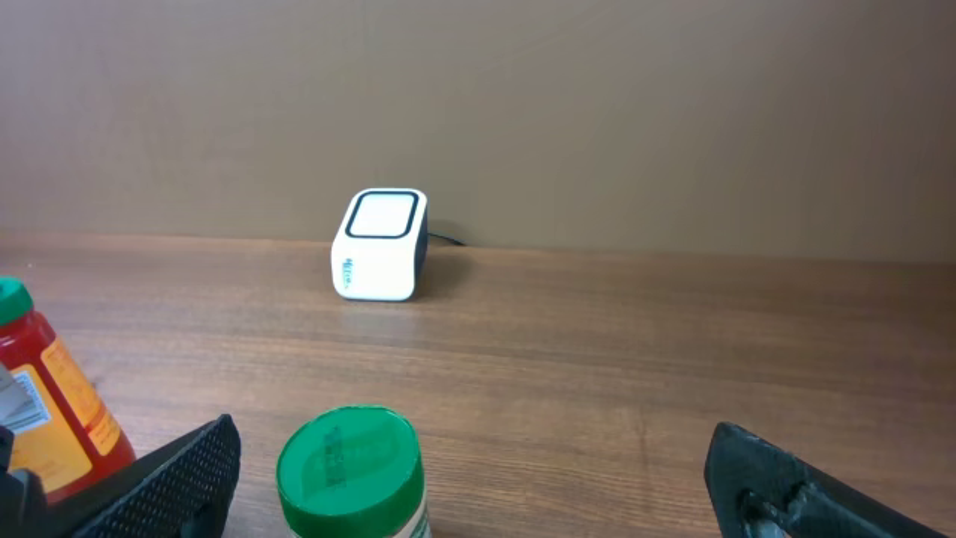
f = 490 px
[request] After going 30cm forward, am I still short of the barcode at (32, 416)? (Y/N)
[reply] N
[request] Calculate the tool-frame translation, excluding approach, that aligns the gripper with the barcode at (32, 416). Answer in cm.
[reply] left: 21.9cm, down: 9.4cm
